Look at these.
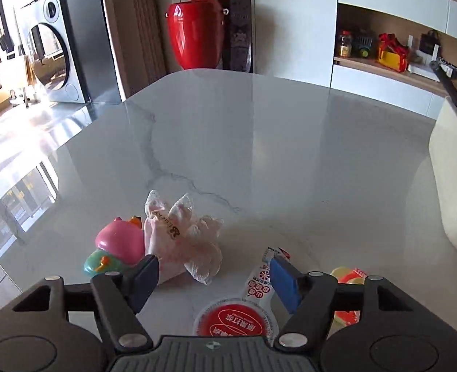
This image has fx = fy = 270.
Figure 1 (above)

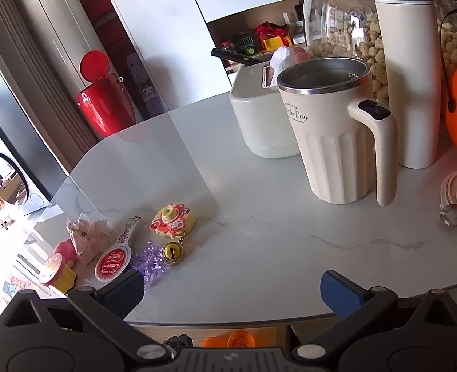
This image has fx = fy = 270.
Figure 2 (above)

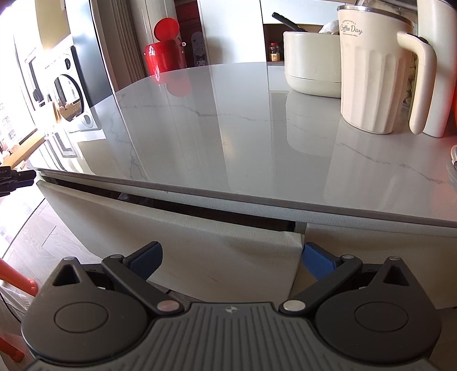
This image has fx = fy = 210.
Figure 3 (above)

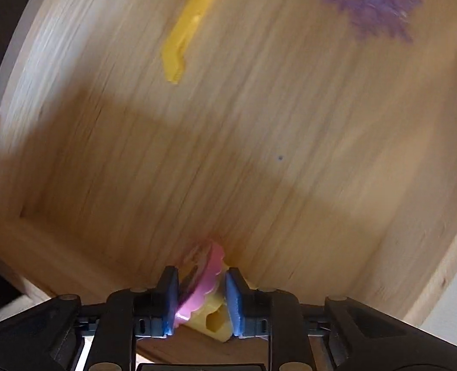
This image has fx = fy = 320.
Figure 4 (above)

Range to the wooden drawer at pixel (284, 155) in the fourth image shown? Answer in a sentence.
The camera's distance to the wooden drawer at pixel (284, 155) in the fourth image shown comes out to 172 millimeters.
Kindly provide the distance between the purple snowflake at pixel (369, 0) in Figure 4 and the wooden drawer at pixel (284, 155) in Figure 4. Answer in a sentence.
The purple snowflake at pixel (369, 0) in Figure 4 and the wooden drawer at pixel (284, 155) in Figure 4 sit about 111 millimeters from each other.
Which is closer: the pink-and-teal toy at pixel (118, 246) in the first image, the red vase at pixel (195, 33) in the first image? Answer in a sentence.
Depth-wise, of the pink-and-teal toy at pixel (118, 246) in the first image and the red vase at pixel (195, 33) in the first image, the nearer is the pink-and-teal toy.
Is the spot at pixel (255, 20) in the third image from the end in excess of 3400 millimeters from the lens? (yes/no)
No.
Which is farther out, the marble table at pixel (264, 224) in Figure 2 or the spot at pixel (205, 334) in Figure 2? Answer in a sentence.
For the marble table at pixel (264, 224) in Figure 2 versus the spot at pixel (205, 334) in Figure 2, the deeper object is the marble table at pixel (264, 224) in Figure 2.
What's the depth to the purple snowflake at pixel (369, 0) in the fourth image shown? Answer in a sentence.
The camera is separated from the purple snowflake at pixel (369, 0) in the fourth image shown by 159 millimeters.
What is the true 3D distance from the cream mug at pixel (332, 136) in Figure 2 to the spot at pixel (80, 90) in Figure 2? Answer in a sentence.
Measured in 3D, the distance from the cream mug at pixel (332, 136) in Figure 2 to the spot at pixel (80, 90) in Figure 2 is 1656 millimeters.
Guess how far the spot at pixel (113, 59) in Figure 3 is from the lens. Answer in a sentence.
The depth at the spot at pixel (113, 59) in Figure 3 is 1152 millimeters.
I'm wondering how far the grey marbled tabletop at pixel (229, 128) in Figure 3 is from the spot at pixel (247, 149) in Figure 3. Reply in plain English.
Straight-line distance, the spot at pixel (247, 149) in Figure 3 to the grey marbled tabletop at pixel (229, 128) in Figure 3: 45 millimeters.
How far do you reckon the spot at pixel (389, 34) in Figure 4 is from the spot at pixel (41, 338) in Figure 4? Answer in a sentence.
Taking depth into account, the spot at pixel (389, 34) in Figure 4 and the spot at pixel (41, 338) in Figure 4 are 211 millimeters apart.
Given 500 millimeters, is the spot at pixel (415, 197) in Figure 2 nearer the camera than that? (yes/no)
Yes.
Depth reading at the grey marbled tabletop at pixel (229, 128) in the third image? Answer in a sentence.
Seen from the camera, the grey marbled tabletop at pixel (229, 128) in the third image lies at a depth of 200 millimeters.
